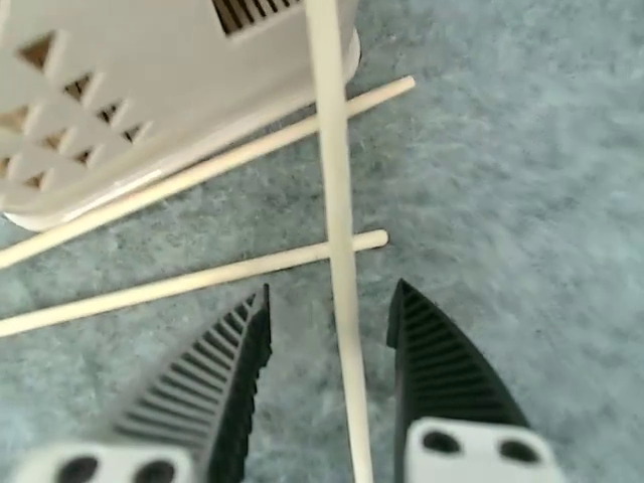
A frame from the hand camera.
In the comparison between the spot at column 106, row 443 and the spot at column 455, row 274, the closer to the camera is the spot at column 106, row 443.
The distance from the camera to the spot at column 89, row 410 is 15.3 centimeters.
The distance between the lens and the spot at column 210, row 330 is 11.0 centimeters.
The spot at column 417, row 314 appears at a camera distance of 11.6 centimeters.
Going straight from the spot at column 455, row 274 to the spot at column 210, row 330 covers 8.2 centimeters.
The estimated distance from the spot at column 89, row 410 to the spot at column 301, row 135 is 11.7 centimeters.
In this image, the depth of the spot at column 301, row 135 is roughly 15.5 centimeters.
